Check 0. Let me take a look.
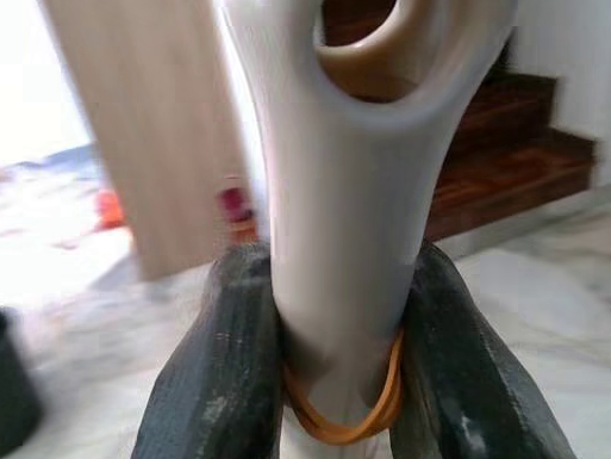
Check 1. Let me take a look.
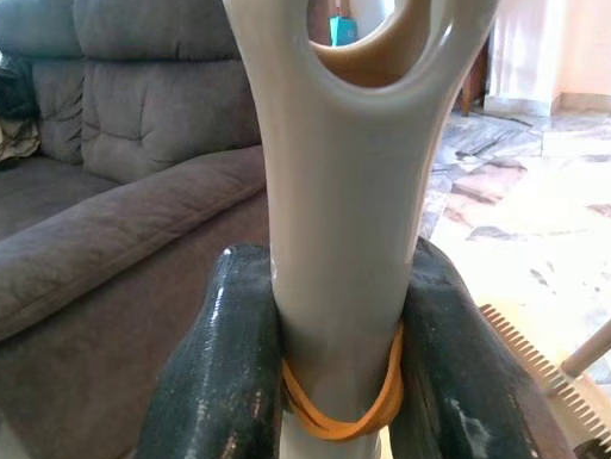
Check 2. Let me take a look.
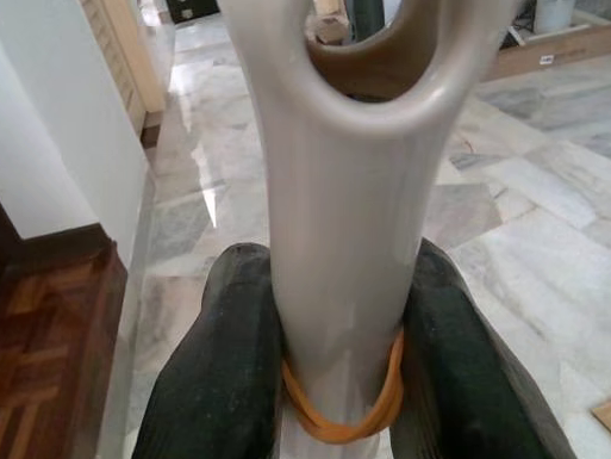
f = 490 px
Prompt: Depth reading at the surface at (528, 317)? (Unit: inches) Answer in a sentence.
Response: The depth of the surface at (528, 317) is 40.4 inches.

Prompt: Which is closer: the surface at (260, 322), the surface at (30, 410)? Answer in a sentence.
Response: Of the surface at (260, 322) and the surface at (30, 410), nearest the camera position is the surface at (260, 322).

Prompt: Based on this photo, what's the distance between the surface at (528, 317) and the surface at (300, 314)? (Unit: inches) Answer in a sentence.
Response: The vector from the surface at (528, 317) to the surface at (300, 314) has a length of 42.5 inches.

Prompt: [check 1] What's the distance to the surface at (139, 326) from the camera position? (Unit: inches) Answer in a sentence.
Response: Measured from the camera, the surface at (139, 326) is 33.5 inches away.

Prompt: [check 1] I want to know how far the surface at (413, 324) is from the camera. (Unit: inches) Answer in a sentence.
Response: The camera is separated from the surface at (413, 324) by 2.9 inches.

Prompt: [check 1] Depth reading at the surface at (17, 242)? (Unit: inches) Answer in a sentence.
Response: The picture puts the surface at (17, 242) at a depth of 31.8 inches.

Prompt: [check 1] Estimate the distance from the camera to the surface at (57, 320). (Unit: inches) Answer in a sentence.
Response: By my estimate, the surface at (57, 320) is 30.3 inches from the camera.

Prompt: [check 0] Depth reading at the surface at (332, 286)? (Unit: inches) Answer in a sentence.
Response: The surface at (332, 286) has a depth from the camera of 2.6 inches.

